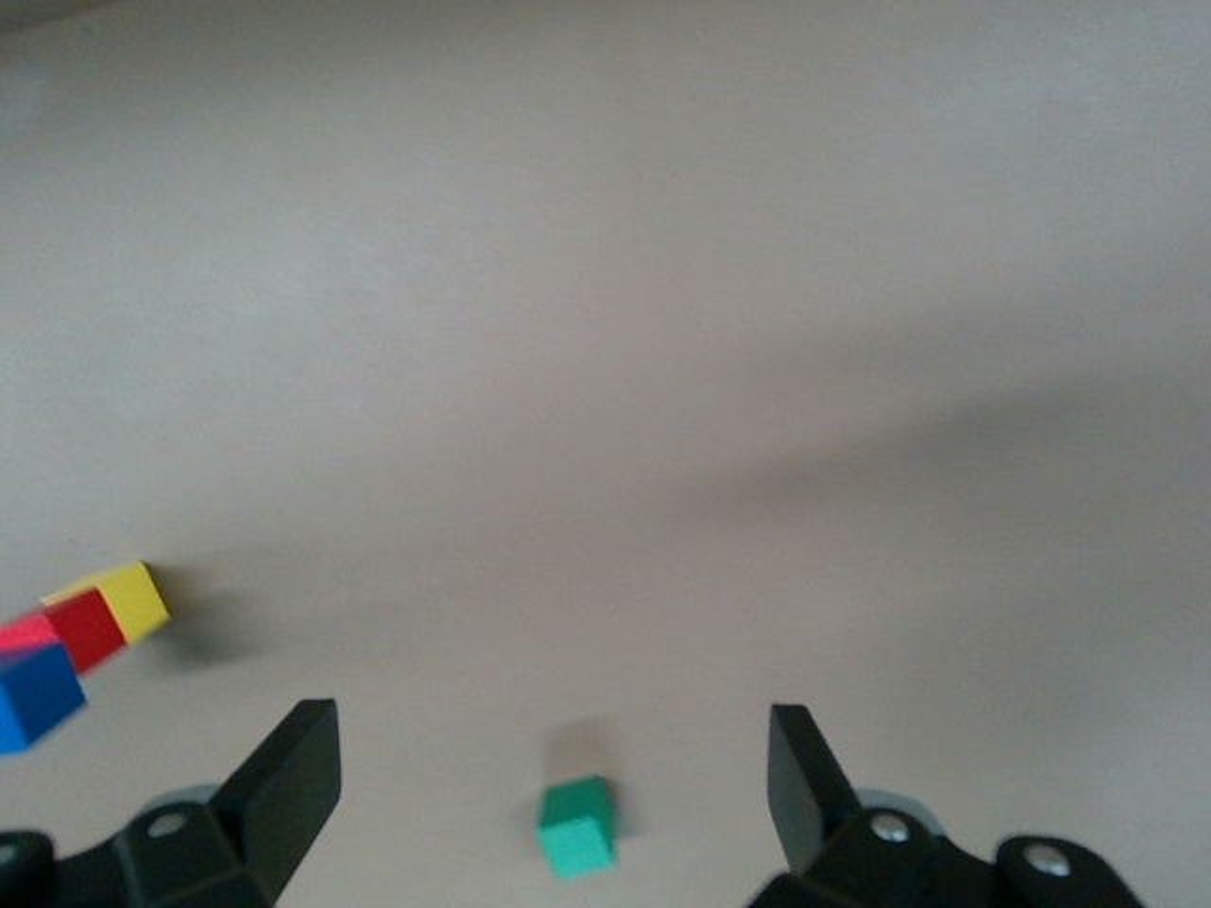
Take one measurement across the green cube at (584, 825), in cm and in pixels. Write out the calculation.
Actual size ~ 6.2 cm
Opposite edges: (538, 837), (613, 819)
Apparent size = sqrt((613 - 538)**2 + (837 - 819)**2) = 77 px
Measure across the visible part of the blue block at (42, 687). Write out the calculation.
Actual size ~ 5.2 cm
Opposite edges: (42, 647), (42, 734)
Apparent size = 734 - 647 = 87 px
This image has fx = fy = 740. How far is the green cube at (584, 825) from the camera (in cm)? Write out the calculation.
Distance from the camera = focal length * actual size / apparent size = 740 * 6.2 / 77 = 59.6 cm
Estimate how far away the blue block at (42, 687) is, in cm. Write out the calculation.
Distance from the camera = focal length * actual size / apparent size = 740 * 5.2 / 87 = 44.2 cm
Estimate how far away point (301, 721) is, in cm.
13.6
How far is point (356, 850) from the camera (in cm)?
62.7
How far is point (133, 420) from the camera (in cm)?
54.1
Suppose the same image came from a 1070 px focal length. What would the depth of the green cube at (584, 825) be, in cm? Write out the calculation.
Distance from the camera = focal length * actual size / apparent size = 1070 * 6.2 / 77 = 86.2 cm
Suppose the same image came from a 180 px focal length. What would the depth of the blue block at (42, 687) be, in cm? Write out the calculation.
Distance from the camera = focal length * actual size / apparent size = 180 * 5.2 / 87 = 10.8 cm
